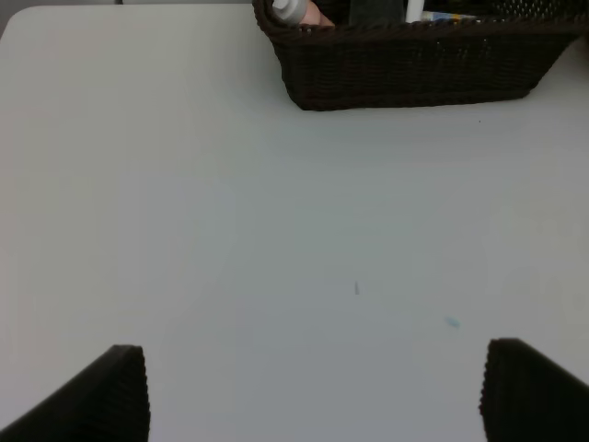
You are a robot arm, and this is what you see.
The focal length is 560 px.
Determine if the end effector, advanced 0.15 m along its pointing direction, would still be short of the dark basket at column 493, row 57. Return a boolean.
true
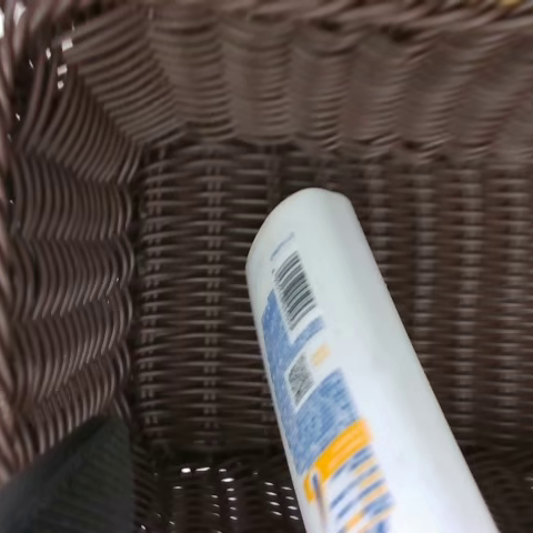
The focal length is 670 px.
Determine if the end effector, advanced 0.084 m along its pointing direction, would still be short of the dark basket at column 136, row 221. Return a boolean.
true
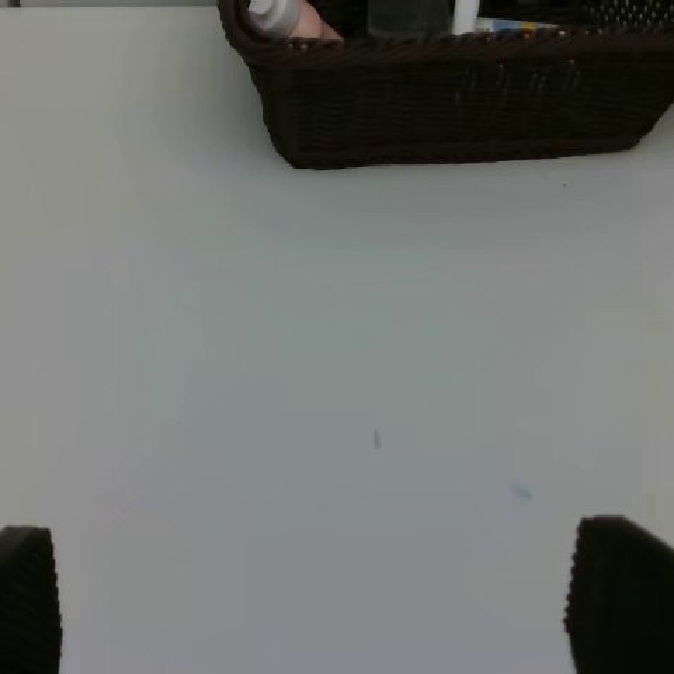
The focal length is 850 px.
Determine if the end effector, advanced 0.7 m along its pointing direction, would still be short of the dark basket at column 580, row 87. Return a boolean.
false
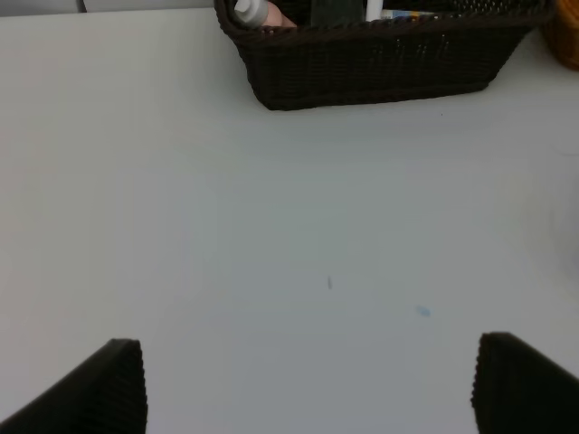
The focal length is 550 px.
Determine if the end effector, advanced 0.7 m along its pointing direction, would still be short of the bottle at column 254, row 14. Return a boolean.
false
